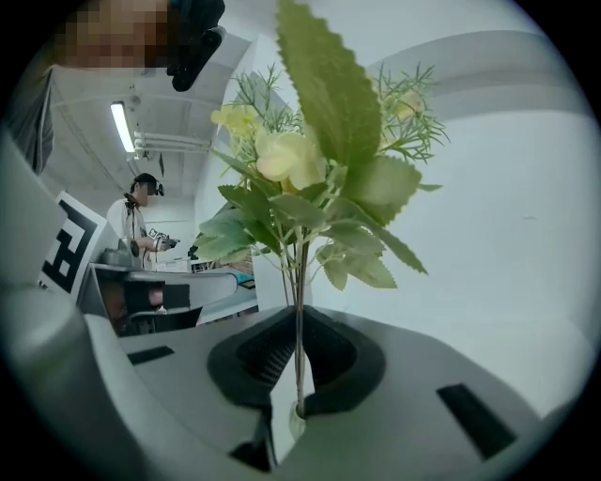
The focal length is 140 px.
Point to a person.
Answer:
(142,226)

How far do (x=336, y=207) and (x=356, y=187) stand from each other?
0.70 inches

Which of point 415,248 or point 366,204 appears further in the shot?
point 415,248

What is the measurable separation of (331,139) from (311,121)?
1.7 cm

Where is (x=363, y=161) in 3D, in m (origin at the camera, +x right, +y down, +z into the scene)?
(0.038, -0.048, 0.077)

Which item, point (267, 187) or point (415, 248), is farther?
point (415, 248)

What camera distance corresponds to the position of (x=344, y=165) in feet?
0.269

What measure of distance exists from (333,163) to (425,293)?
47.8cm

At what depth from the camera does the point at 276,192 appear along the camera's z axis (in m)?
0.094

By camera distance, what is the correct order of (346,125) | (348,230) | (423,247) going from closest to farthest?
1. (346,125)
2. (348,230)
3. (423,247)

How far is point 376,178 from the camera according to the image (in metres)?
0.076

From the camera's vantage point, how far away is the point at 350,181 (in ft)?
0.274

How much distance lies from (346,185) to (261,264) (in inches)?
23.37

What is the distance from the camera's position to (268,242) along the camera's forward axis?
0.105 m

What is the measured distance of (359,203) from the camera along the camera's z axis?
0.280 ft

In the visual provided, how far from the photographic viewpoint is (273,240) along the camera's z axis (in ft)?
0.347

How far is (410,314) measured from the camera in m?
0.355

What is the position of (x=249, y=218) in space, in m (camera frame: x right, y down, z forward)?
(-0.040, -0.016, 0.104)

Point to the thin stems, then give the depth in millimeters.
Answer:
(299, 320), 97 millimeters
